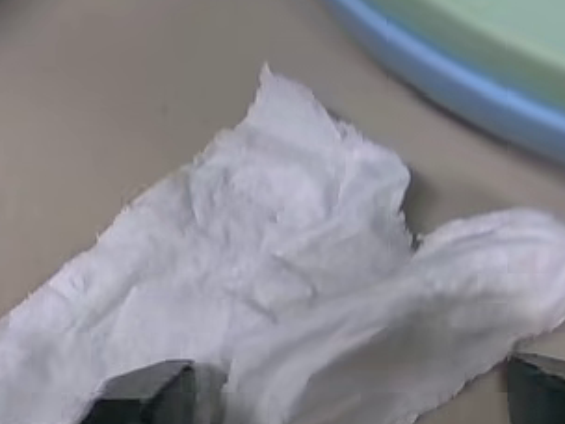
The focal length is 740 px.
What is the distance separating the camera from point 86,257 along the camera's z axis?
11.5 cm

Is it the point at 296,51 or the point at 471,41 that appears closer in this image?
the point at 471,41

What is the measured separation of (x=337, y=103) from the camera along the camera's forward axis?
0.453ft

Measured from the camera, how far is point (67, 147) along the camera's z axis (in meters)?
0.136

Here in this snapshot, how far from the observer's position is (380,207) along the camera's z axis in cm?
11.7

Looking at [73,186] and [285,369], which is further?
[73,186]

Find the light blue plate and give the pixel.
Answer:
(512, 118)

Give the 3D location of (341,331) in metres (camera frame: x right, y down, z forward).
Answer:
(0.008, 0.017, 0.100)

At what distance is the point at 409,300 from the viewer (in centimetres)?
10.3

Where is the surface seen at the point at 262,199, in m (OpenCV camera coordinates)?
(-0.003, -0.002, 0.120)

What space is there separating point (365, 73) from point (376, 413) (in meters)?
0.068

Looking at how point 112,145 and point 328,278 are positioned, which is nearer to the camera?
point 328,278

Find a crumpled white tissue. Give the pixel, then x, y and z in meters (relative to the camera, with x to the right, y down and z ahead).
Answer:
[270, 324], at (-0.002, 0.016, 0.103)

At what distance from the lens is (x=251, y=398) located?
0.308 feet

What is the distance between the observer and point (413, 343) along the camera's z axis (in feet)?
0.331

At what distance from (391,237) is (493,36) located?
3.2 centimetres

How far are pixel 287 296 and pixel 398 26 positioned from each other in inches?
1.77

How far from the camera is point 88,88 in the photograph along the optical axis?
0.468 ft
